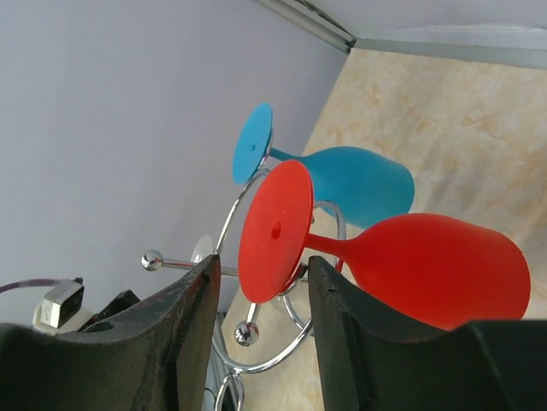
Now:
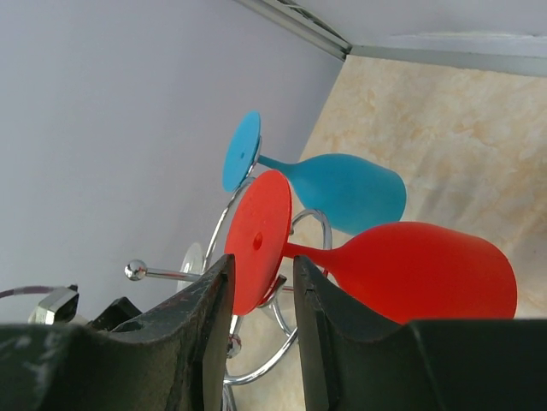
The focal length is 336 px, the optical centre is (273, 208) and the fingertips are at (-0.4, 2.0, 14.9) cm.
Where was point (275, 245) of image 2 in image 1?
[296, 234]
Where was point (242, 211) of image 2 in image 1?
[258, 201]
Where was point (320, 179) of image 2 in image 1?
[329, 171]
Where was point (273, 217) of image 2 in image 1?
[293, 206]
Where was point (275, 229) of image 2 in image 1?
[295, 219]
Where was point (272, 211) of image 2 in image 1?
[291, 200]
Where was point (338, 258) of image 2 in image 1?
[353, 248]
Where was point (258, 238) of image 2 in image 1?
[276, 228]
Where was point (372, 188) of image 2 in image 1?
[381, 180]
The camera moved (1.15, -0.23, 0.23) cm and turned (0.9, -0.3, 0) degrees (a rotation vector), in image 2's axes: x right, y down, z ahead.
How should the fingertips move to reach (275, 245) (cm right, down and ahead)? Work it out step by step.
Same point in image 1: (296, 234)
Lens distortion: small
Without the rotation = (296, 234) rotated by (-0.9, 0.3, 0) degrees = (298, 239)
Parallax in x = 298 - 275 = 23 px
Pixels from centre = 298 - 273 = 25 px
Depth = (focal length · move right - pixels from centre · move ahead) / parallax = (336 · 1.15 - 25 · 0.23) / 23 = (386.4 - 5.75) / 23 = 380.65 / 23 = 16.6 cm
Right of the camera = (x - centre x) · depth / focal length = (275 - 273) · 16.6 / 336 = 0.1 cm
Down from the camera = (y - centre y) · depth / focal length = (245 - 208) · 16.6 / 336 = 1.8 cm
Offset = (right, down, depth) - fingertips = (0.1, 1.8, 16.6) - (-0.4, 2.0, 14.9) = (0.5, -0.2, 1.7) cm
Is that point where the fingertips would close? maybe
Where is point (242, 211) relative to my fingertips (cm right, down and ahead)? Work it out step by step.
Same point in image 1: (258, 201)
Lens distortion: small
Without the rotation = (258, 201) rotated by (-0.9, 0.3, 0) degrees = (260, 206)
Parallax in x = 260 - 242 = 18 px
Pixels from centre = 260 - 273 = -13 px
Depth = (focal length · move right - pixels from centre · move ahead) / parallax = (336 · 1.15 - (-13) · 0.23) / 18 = (386.4 - (-2.99)) / 18 = 389.39 / 18 = 21.6 cm
Right of the camera = (x - centre x) · depth / focal length = (242 - 273) · 21.6 / 336 = -2.0 cm
Down from the camera = (y - centre y) · depth / focal length = (211 - 208) · 21.6 / 336 = 0.2 cm
Offset = (right, down, depth) - fingertips = (-2.0, 0.2, 21.6) - (-0.4, 2.0, 14.9) = (-1.6, -1.8, 6.7) cm
Is that point where the fingertips would close? no
